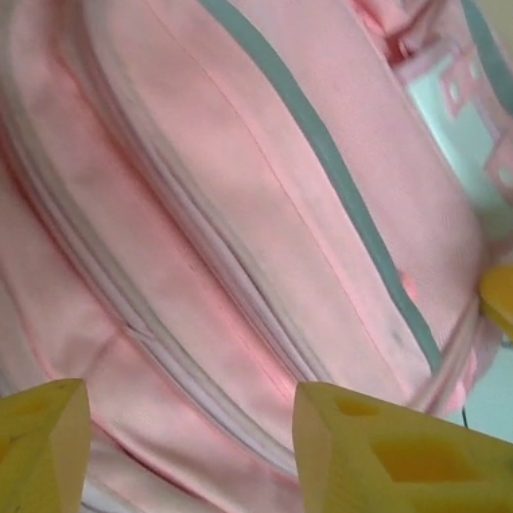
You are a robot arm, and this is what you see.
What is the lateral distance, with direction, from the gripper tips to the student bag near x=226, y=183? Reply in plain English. About 13 millimeters right, I think.
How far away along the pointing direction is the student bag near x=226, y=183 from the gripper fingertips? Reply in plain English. 96 millimeters along the approach axis.
